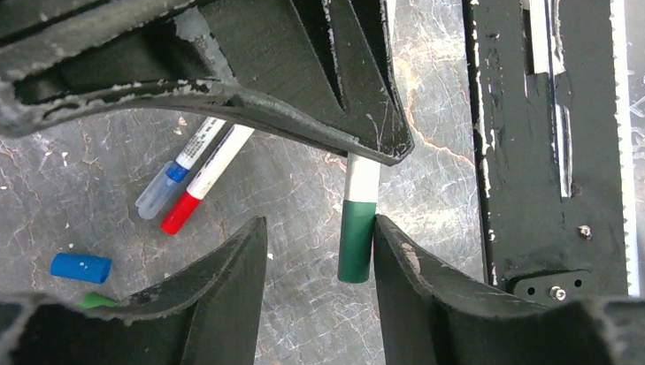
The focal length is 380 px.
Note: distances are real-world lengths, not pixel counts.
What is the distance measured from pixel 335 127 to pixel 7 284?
0.862ft

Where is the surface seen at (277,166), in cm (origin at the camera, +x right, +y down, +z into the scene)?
(-3.2, -1.1, 26.9)

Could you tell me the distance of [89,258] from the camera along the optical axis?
24.9 cm

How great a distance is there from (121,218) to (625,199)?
15.00 inches

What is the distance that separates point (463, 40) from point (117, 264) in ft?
0.962

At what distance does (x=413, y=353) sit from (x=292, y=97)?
0.071 m

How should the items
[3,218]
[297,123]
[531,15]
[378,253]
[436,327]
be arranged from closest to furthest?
[436,327] < [297,123] < [378,253] < [3,218] < [531,15]

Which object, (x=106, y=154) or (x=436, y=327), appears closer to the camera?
(x=436, y=327)

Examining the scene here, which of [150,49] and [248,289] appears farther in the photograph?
[248,289]

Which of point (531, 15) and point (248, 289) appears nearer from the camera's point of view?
point (248, 289)

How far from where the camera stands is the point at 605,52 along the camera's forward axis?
293mm

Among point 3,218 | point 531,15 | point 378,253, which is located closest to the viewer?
point 378,253

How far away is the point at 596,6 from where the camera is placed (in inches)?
11.42

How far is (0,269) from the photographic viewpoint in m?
0.250

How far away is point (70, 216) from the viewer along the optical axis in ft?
0.831

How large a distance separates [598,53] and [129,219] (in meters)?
0.369

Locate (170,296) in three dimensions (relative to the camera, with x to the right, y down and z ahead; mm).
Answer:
(-30, 23, 76)

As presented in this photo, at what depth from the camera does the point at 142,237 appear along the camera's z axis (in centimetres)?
26.0

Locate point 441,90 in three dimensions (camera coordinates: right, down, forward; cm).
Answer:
(8.8, -6.8, 28.1)

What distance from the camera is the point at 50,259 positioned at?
0.253 m

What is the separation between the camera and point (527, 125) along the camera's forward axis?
0.291m

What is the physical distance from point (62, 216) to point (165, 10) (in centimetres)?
24.0

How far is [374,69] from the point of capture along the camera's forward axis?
0.418 feet
